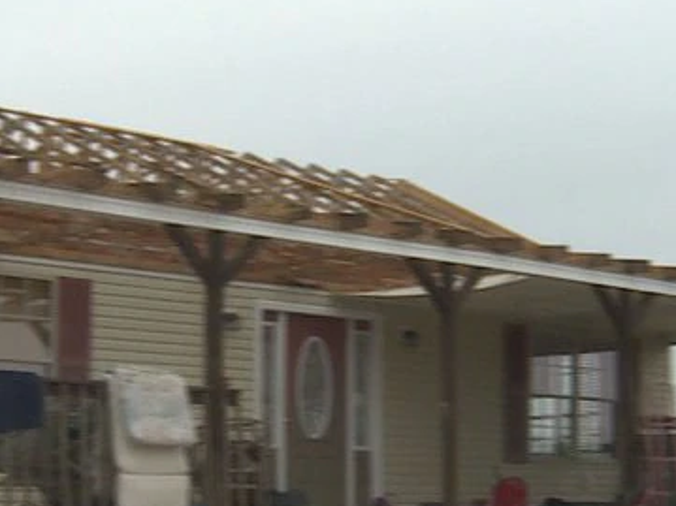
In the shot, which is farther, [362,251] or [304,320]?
[304,320]

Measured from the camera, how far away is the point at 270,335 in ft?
52.9

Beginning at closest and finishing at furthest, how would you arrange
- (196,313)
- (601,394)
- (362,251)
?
(362,251)
(196,313)
(601,394)

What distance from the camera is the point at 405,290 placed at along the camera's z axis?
54.1ft

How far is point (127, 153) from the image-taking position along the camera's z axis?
46.4 feet

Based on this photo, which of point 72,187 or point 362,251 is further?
point 362,251

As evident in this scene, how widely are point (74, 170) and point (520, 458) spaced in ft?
31.4

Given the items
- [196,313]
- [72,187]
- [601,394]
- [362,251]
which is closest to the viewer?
[72,187]

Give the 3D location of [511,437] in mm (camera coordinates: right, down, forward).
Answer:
(2044, 2188, 18372)

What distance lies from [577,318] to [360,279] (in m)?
3.76

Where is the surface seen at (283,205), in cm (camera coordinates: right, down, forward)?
(-43, -37, 1221)

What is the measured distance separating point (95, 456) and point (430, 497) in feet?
24.0

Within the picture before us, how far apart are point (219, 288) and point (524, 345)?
7368 millimetres

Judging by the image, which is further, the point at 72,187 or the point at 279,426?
the point at 279,426

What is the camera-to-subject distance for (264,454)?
12.2 m

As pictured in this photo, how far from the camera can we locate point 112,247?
1364 centimetres

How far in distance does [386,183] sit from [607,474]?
16.5 ft

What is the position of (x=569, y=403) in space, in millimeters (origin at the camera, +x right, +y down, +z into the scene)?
(2828, 1851, 19088)

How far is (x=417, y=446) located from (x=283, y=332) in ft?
7.71

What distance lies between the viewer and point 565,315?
18.5 meters

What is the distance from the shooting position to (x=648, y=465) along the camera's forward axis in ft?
51.4

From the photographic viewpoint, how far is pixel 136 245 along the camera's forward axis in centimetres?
1369

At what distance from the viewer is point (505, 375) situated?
18.4 metres
